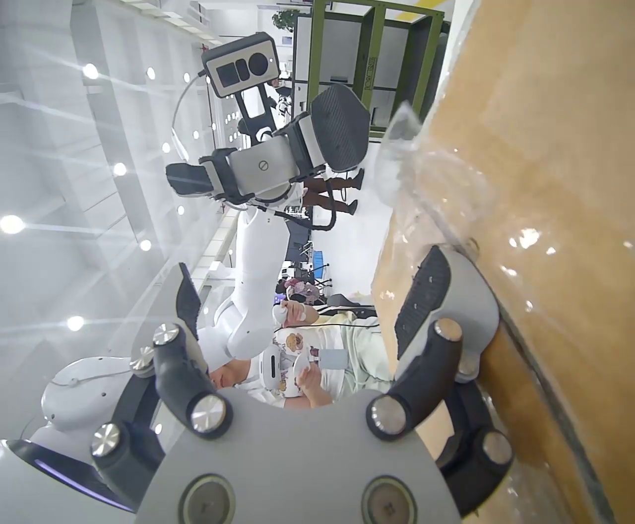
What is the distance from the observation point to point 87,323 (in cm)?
354.3

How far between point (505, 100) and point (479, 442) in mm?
96

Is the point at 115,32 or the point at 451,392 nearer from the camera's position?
the point at 451,392

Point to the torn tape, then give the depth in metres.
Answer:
[436,199], 0.103 metres

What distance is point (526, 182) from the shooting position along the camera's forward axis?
0.060 meters

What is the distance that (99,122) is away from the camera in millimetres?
3650

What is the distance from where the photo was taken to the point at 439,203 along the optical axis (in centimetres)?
10.1

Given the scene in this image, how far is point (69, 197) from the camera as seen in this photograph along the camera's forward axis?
10.860 feet

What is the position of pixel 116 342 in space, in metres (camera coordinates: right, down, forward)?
(-3.322, 1.537, 3.978)

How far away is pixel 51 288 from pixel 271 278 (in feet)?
14.494

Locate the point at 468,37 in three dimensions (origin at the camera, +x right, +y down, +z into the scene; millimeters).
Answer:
(59, -80, 79)

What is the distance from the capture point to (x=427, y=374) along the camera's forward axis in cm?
6.3

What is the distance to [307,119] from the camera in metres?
0.185

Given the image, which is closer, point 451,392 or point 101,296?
point 451,392

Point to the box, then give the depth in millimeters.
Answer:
[546, 174], 54 millimeters

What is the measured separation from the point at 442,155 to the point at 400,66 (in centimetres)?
182.0

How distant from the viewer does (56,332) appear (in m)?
3.119

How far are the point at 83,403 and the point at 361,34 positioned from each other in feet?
6.089

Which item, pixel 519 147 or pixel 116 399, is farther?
pixel 116 399
